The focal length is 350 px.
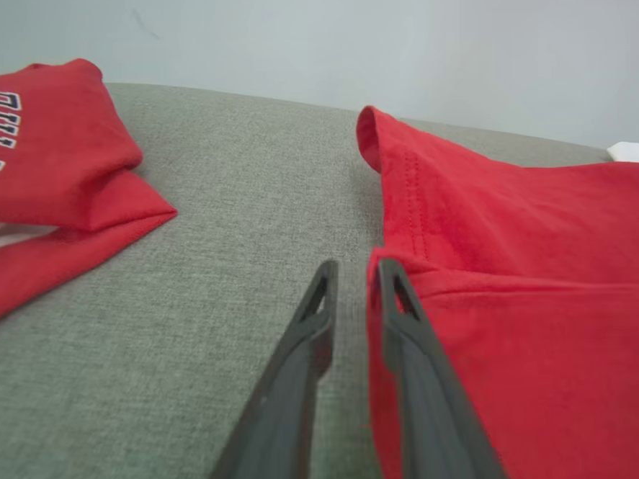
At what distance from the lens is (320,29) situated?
1.430ft

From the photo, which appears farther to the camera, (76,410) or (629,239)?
(629,239)

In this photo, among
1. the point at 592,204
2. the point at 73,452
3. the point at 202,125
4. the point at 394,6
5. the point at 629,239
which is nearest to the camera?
the point at 73,452

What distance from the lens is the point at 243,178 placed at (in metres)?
0.202

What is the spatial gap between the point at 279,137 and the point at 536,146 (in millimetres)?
232

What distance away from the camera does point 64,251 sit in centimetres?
14.6

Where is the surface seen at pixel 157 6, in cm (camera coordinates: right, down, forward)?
(-19.3, -27.8, 43.7)

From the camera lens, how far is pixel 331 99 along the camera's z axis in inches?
18.95

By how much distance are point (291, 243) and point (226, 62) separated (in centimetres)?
39.4

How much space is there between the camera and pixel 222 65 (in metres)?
0.468

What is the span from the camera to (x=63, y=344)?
0.123 metres

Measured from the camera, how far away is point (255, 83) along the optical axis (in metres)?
0.479

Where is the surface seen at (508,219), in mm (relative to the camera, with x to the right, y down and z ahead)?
(98, -11, 173)

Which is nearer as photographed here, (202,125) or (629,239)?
(629,239)

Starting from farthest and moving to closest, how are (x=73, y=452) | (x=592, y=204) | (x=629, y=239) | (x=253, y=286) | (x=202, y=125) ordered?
(x=202, y=125)
(x=592, y=204)
(x=629, y=239)
(x=253, y=286)
(x=73, y=452)

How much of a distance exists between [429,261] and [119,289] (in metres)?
0.127

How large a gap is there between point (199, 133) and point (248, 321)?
16.0cm

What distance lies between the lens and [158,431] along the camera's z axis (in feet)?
0.343

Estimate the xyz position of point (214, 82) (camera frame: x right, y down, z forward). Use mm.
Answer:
(-138, -206, 481)

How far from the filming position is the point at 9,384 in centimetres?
11.2

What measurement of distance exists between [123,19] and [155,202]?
40.9 centimetres

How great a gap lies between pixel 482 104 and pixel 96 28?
50.3 centimetres

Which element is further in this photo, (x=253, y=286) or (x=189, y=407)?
(x=253, y=286)
